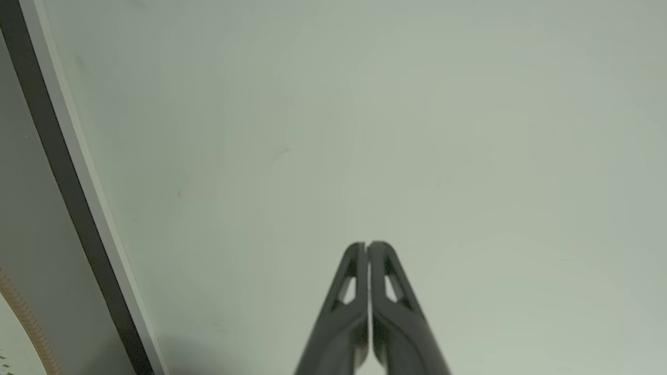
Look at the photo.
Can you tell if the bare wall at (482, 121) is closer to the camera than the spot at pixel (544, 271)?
yes
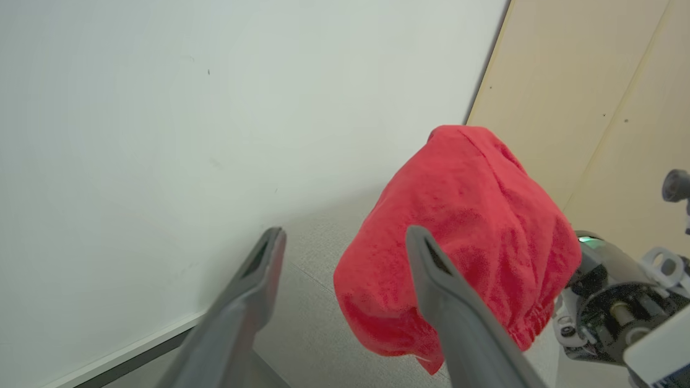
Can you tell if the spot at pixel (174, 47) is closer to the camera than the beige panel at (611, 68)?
yes
